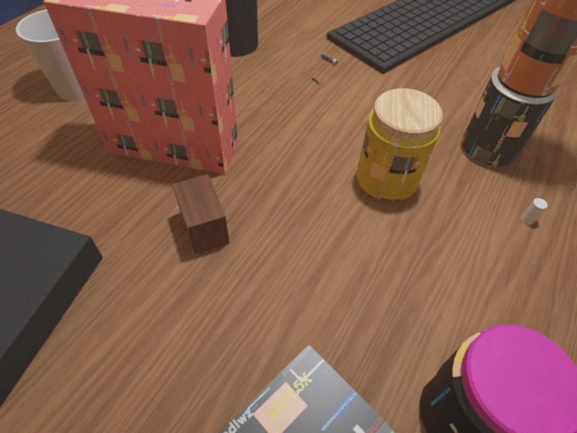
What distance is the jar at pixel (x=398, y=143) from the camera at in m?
0.442 metres
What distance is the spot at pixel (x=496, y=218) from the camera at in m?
0.508 metres
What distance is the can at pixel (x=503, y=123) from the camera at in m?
0.502 metres
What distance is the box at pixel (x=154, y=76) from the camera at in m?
0.439 metres
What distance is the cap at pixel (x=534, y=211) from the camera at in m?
0.486 metres
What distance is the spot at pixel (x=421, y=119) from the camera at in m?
0.439 metres
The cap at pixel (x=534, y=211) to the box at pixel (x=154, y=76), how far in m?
0.442 metres
